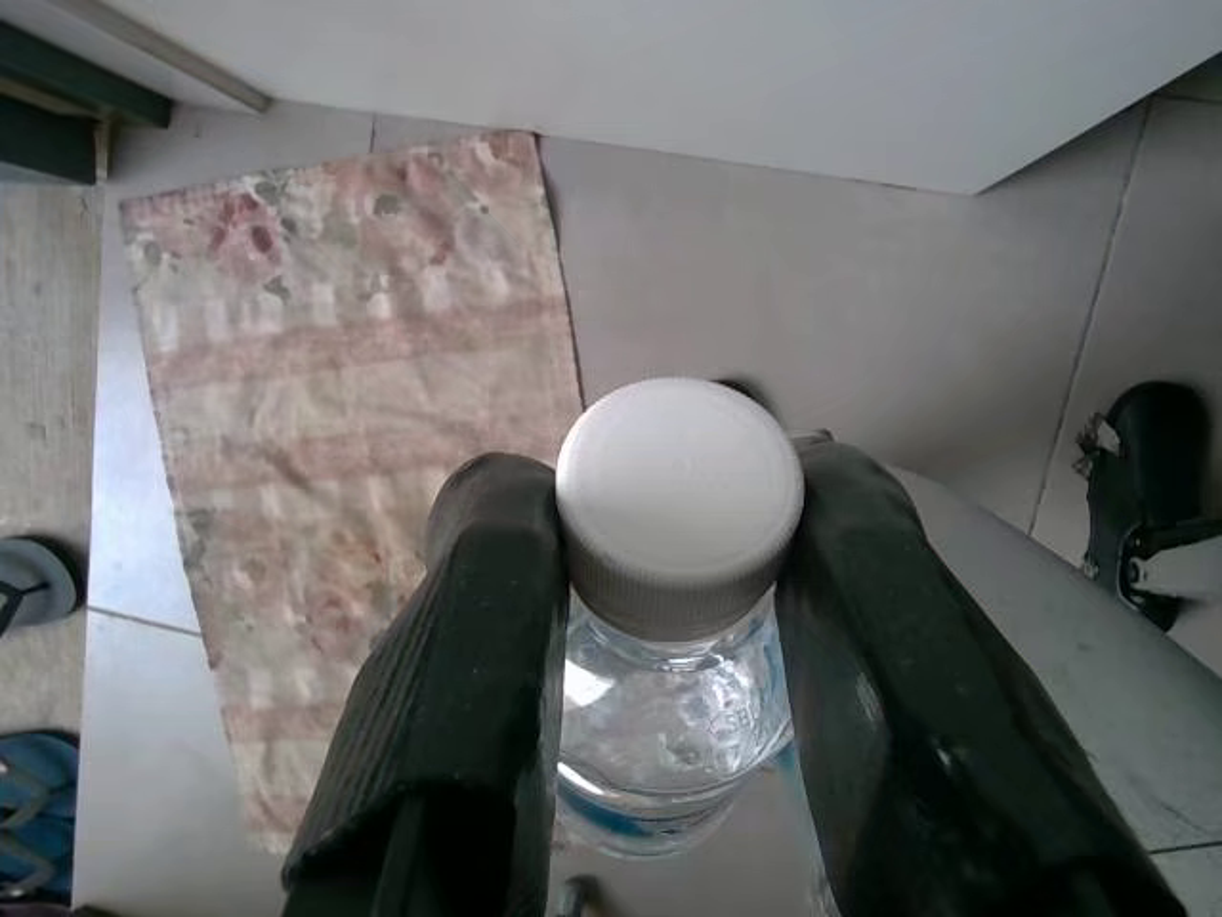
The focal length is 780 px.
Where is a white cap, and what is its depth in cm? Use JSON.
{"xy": [676, 472], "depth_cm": 8.4}
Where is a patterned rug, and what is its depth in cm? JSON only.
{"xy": [354, 319], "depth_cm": 68.7}
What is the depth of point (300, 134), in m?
0.665
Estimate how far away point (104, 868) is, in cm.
82.7
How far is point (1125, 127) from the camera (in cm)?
56.5
